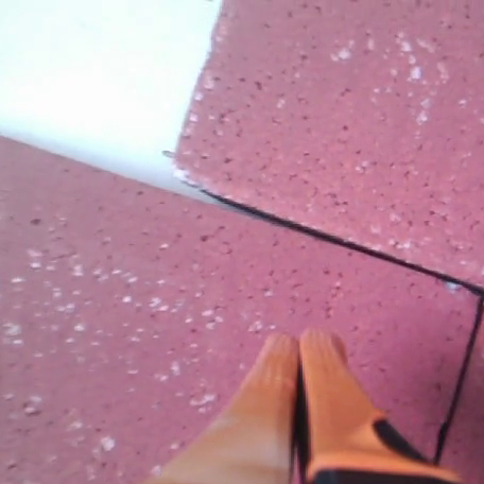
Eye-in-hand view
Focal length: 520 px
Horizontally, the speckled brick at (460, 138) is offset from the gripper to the right.
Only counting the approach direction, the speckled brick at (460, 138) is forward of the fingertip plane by 7 cm.
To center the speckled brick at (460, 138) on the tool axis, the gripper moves 5 cm right and 4 cm up.
